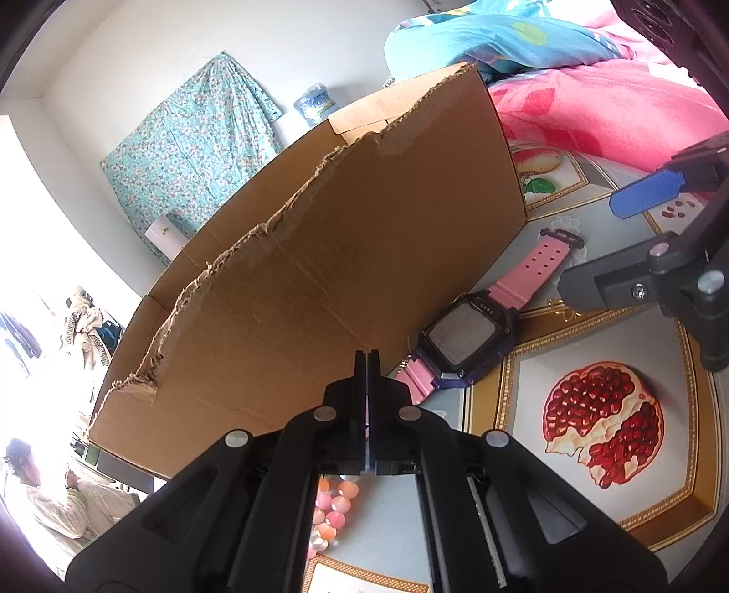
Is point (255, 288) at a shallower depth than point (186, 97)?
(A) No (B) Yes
(B) Yes
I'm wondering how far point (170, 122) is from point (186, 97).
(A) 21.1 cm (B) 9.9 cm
(A) 21.1 cm
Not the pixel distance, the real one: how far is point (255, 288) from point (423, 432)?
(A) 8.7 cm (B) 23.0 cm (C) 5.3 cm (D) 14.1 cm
(A) 8.7 cm
